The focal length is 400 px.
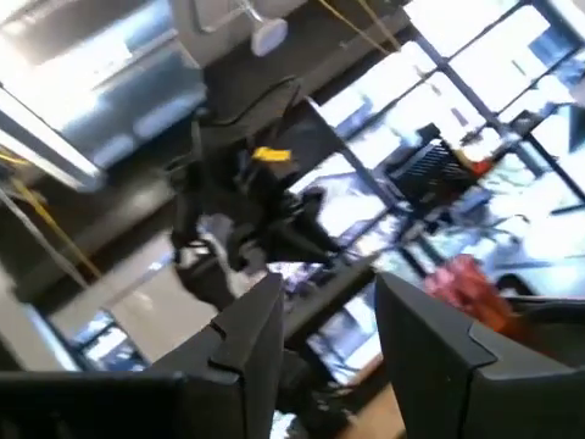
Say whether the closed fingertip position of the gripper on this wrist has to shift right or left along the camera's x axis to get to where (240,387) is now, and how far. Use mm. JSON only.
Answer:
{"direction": "left", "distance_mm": 19}

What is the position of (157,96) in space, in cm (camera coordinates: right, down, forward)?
(-117.5, -106.9, 345.1)

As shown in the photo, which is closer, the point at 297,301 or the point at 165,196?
the point at 297,301

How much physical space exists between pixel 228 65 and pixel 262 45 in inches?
14.47

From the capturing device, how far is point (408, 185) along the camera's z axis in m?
2.699

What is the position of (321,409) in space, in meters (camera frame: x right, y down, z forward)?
(0.054, 0.357, 0.739)

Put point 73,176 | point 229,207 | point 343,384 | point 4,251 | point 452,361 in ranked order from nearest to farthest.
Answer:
point 452,361
point 229,207
point 343,384
point 73,176
point 4,251

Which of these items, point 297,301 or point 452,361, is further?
point 297,301

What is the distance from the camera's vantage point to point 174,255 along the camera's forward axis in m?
0.732

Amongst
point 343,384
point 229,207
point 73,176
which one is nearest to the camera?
point 229,207

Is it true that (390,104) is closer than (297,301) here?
No

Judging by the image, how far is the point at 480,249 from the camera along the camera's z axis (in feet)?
12.030

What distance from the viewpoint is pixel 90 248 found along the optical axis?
3.453 meters

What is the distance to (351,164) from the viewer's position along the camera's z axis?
3.629 metres

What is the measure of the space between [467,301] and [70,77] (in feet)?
10.269

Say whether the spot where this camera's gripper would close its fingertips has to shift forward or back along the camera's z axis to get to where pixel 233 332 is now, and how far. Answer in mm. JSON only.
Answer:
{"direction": "back", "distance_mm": 39}

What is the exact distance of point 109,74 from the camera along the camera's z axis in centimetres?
298.5

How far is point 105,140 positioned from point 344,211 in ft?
7.173

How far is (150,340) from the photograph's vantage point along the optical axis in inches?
128.68

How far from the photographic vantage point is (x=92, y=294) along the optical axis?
339.3 cm

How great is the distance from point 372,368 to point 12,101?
1989mm

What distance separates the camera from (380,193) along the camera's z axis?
359.9 cm

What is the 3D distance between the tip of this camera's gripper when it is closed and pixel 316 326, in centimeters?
110.1

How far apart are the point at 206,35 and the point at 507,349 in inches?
144.45

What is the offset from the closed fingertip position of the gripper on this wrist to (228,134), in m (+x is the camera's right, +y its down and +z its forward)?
(-0.092, -0.126, 0.391)

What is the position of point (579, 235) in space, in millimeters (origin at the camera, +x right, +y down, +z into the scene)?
(2070, 119, 2802)

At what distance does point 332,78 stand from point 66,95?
87.48 inches
